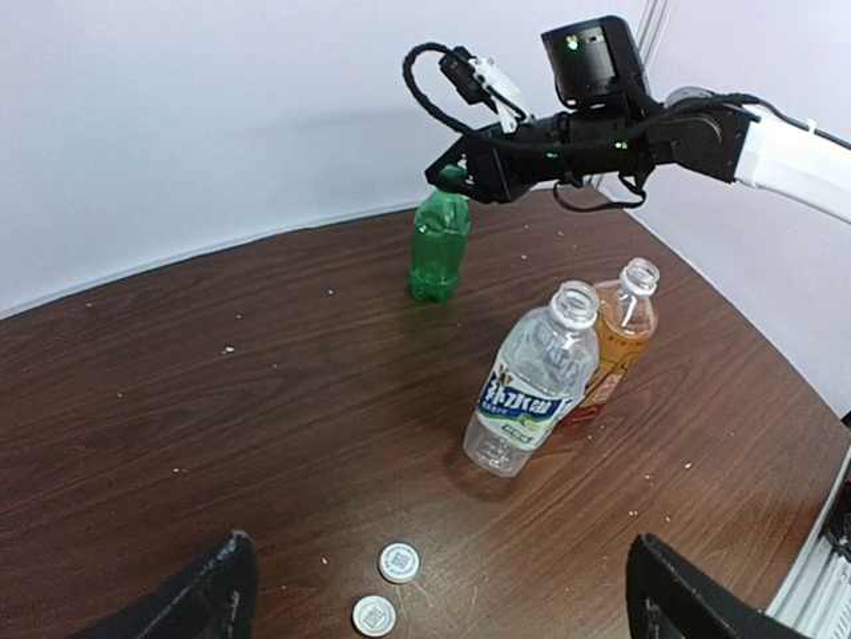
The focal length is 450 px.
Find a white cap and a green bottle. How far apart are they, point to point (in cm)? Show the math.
White cap: pixel (374, 615), depth ≈ 28.3 cm
Green bottle: pixel (442, 218), depth ≈ 45.1 cm
Offset in the image plane ≈ 32.9 cm
Depth offset = 45.1 − 28.3 = 16.8 cm
Straight-line distance = √(offset in the image plane² + depth offset²) = √(32.9² + 16.8²) = 36.9 cm
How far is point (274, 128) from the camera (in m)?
0.495
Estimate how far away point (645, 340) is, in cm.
35.1
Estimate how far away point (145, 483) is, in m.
0.317
